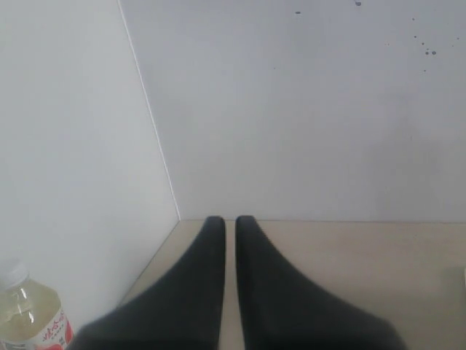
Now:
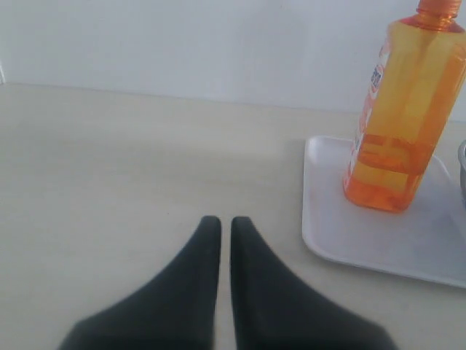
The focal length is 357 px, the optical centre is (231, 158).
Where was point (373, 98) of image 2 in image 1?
out of view
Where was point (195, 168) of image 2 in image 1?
hidden
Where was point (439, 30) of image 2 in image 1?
out of view
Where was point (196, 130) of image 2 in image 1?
[342, 265]
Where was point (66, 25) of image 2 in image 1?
[224, 176]
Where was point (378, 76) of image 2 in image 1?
out of view
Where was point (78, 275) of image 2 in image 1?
out of view
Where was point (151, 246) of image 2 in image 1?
out of view
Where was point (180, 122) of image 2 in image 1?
[326, 254]
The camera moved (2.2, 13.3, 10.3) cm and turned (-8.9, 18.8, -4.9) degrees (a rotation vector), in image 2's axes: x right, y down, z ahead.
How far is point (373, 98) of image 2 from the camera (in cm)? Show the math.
Same point in image 1: out of view, so can't triangulate
Estimated depth ≈ 35.9 cm
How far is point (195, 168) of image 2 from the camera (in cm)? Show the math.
Same point in image 1: hidden, so can't triangulate
Estimated depth ≈ 47.7 cm
